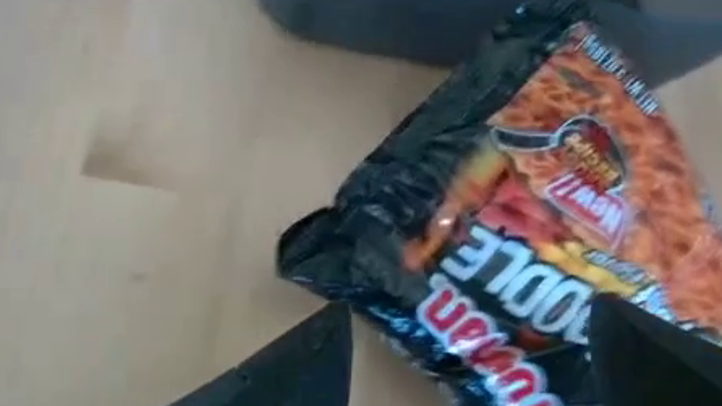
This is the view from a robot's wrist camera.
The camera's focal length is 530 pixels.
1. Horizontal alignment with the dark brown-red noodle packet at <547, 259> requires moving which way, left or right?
right
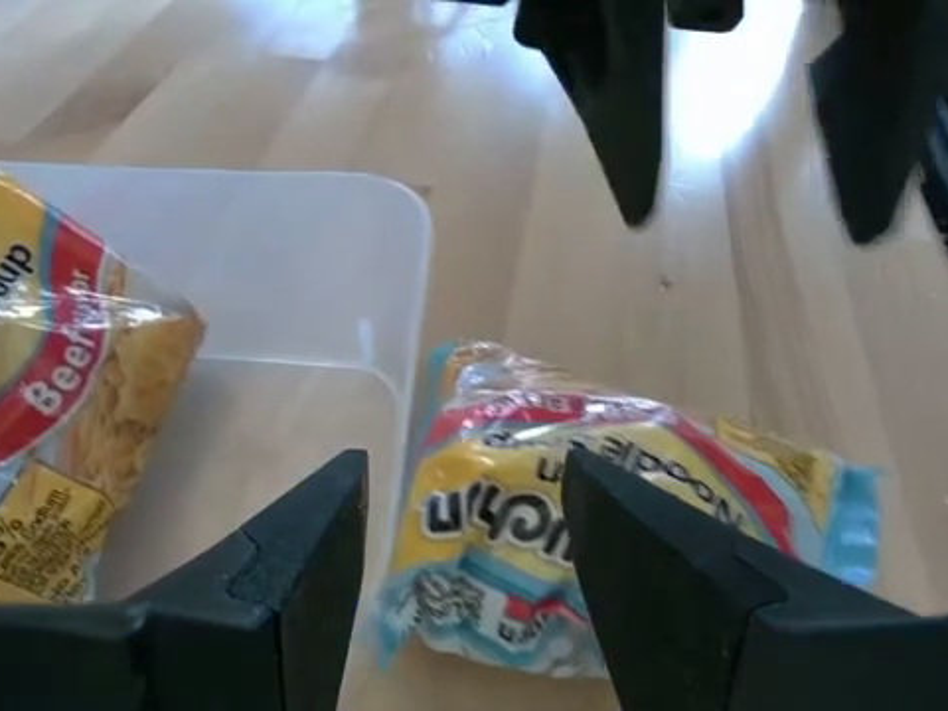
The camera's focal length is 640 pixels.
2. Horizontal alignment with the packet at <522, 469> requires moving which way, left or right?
right
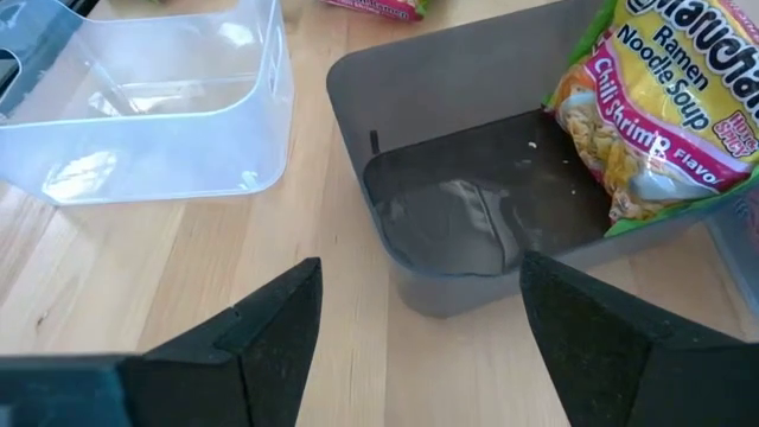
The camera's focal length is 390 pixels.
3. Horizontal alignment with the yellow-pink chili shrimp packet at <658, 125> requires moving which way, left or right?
right
